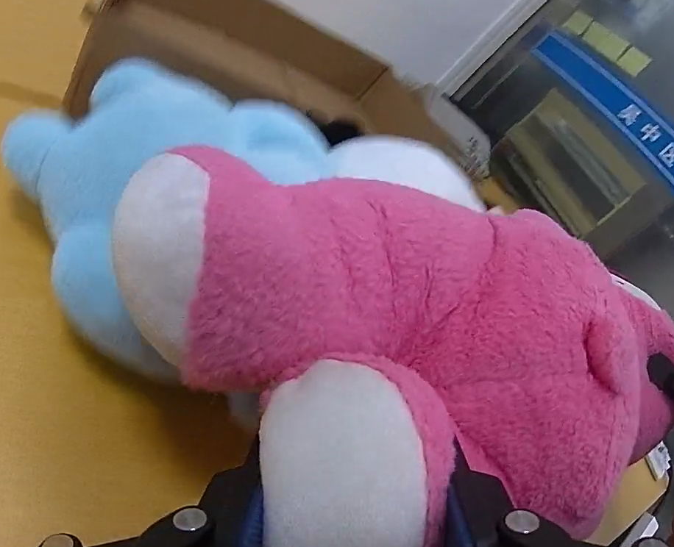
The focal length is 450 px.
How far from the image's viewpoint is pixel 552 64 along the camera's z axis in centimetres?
112.5

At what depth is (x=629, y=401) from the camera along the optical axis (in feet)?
0.422

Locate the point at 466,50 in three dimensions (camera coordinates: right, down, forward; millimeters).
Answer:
(379, -680, 1214)

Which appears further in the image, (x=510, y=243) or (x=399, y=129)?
(x=399, y=129)

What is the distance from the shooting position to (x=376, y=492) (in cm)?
8.5

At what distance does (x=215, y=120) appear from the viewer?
211mm

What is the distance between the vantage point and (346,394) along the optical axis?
3.94 inches

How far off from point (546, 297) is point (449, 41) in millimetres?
1273

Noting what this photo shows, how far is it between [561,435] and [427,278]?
0.067 meters

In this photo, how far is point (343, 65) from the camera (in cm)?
65.7

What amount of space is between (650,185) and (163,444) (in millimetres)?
1094

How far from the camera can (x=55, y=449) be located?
15.1cm

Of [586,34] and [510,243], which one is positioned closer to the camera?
[510,243]

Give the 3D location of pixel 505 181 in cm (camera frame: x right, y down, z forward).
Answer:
(47.2, -26.5, 120.7)

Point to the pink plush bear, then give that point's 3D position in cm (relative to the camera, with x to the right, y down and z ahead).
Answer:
[398, 305], at (1.9, 1.0, 13.9)

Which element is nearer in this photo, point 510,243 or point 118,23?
point 510,243

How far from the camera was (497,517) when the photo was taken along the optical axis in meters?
0.077

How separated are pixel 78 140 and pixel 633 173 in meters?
1.115
